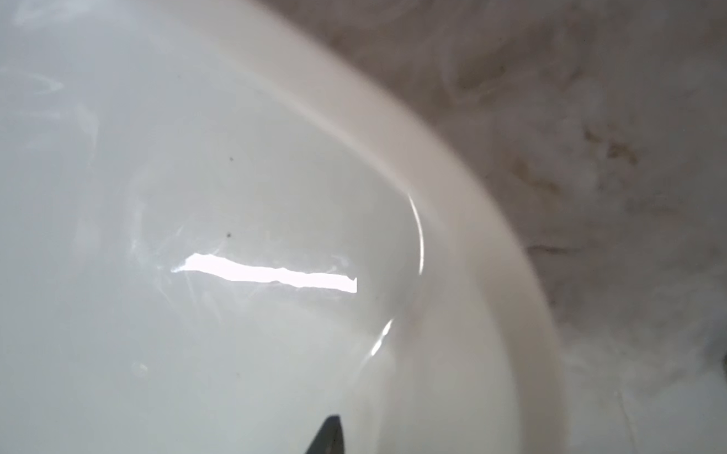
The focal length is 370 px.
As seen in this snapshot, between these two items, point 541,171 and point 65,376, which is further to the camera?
point 65,376

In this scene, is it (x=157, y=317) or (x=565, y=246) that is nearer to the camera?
(x=565, y=246)

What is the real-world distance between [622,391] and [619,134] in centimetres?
7.8

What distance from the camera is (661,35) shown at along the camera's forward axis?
0.08m

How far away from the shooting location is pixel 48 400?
0.14 m

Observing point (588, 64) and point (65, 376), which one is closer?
point (588, 64)

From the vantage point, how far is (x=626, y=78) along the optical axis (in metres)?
0.08

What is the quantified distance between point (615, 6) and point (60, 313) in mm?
172

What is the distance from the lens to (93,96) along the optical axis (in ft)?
0.33

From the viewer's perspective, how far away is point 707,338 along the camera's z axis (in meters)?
0.10

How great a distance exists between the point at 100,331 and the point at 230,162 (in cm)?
7.0

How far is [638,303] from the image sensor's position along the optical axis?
0.10m

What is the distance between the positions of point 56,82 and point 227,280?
0.199ft

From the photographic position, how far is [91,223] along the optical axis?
0.11m

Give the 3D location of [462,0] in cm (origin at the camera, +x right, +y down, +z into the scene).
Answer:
(2.4, -5.0, 8.5)

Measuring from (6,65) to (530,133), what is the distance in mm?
129

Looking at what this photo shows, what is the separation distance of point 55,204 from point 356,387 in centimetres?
9.8

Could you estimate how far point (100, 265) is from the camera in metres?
0.12

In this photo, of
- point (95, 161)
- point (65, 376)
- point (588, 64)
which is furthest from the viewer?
point (65, 376)

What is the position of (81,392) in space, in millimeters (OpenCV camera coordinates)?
(-93, 51, 136)

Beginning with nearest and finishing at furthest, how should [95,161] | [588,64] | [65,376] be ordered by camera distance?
[588,64] → [95,161] → [65,376]

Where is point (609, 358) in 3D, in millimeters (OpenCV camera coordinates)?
(78, 39, 109)

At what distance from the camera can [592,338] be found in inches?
4.24
